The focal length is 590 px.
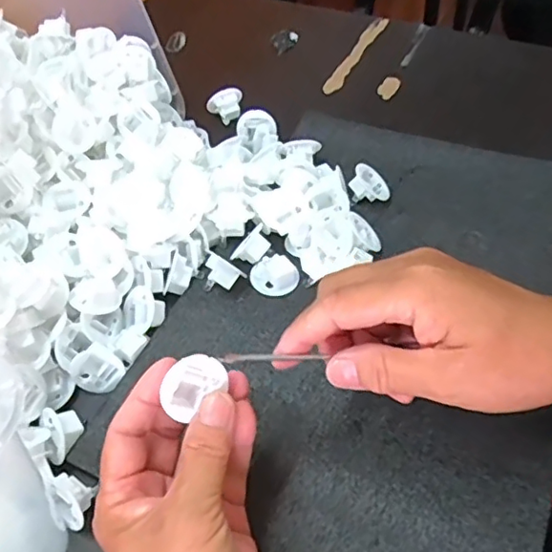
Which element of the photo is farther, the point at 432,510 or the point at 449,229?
the point at 449,229

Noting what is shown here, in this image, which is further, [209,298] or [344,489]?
[209,298]

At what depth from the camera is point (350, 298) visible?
25.9 centimetres

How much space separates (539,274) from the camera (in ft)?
1.298

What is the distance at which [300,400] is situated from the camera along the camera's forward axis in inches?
13.74

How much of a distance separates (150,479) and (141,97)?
303 mm

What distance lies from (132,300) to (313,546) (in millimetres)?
197

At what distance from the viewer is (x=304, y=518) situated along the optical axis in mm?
306

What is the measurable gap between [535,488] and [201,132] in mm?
376

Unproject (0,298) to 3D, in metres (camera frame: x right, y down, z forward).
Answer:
(-0.162, 0.013, 0.345)

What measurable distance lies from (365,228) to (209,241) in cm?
11.1

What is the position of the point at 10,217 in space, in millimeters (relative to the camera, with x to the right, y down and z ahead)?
(-184, -41, 407)

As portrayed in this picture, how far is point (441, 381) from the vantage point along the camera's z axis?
0.248 meters

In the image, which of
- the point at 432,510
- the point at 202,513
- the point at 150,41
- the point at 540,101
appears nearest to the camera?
the point at 202,513

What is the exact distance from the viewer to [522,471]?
1.008 feet

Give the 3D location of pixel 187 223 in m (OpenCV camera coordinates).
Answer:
(-0.062, -0.037, 0.413)

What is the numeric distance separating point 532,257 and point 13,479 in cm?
34.6

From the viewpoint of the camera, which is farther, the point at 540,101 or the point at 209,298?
the point at 540,101

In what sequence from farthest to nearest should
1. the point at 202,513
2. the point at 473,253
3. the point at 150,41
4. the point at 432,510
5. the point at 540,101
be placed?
the point at 540,101
the point at 150,41
the point at 473,253
the point at 432,510
the point at 202,513

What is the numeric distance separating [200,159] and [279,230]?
3.59 inches

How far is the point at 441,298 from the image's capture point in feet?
0.810

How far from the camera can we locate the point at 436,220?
432 millimetres

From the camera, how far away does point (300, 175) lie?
0.423 m
